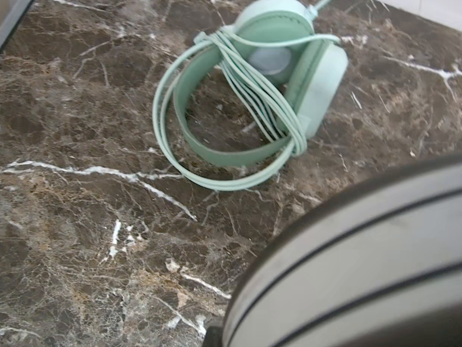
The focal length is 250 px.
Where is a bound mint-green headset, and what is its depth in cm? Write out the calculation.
Position in the image: (270, 52)
Edge pixels: (235, 22), (316, 129)
Size in the image = sqrt((316 - 235)^2 + (129 - 22)^2) = 134 px
True size: about 14.5 cm
Distance = focal length * true size / size in the image = 250 * 14.5 / 134 = 27.1 cm
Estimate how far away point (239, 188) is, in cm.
29.5
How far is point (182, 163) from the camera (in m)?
0.316
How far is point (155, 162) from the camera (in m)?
0.313
